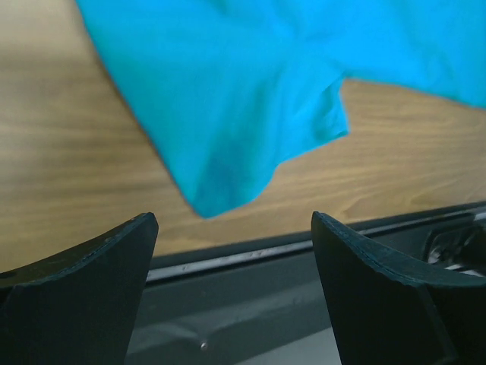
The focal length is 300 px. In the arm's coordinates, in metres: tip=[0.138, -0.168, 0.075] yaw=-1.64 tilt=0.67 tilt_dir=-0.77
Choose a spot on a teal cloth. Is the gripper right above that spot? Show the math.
Teal cloth: at (230, 83)
Going straight down, the gripper lands at: (192, 177)
Offset right in the image ≈ 0.029 m
Offset up in the image ≈ 0.060 m
Image right, in the arm's axes = (cos(yaw), sin(yaw)) = (cos(-1.64), sin(-1.64)) = (-0.069, -0.998)
Image up, in the arm's axes = (-sin(yaw), cos(yaw)) = (0.998, -0.069)
Move = offset right × image right + offset up × image up = 0.029 × (-0.069, -0.998) + 0.060 × (0.998, -0.069) = (0.058, -0.033) m
New position = tip + move = (0.138, -0.168) + (0.058, -0.033) = (0.196, -0.201) m
Distance to move = √(0.058² + (-0.033)²) = 0.067 m
Lined up (within 0.02 m)? 0.067 ≥ 0.02, so no
